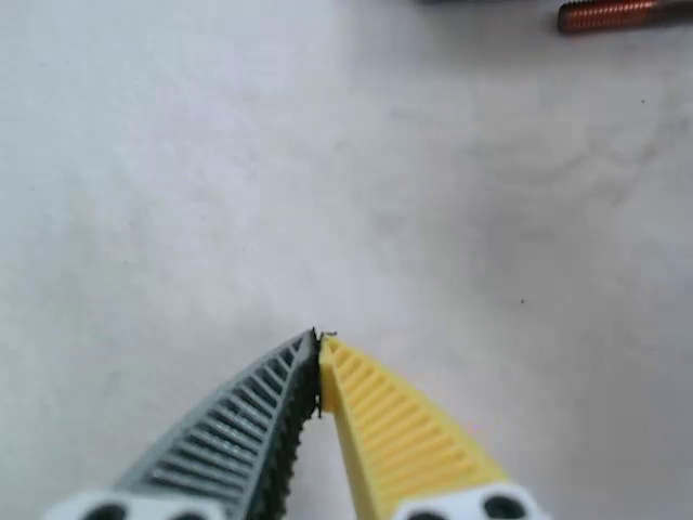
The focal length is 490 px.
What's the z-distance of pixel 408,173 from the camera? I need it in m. 0.21 metres.
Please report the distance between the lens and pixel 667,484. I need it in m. 0.15 metres.
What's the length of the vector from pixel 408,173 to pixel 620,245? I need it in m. 0.08 metres.
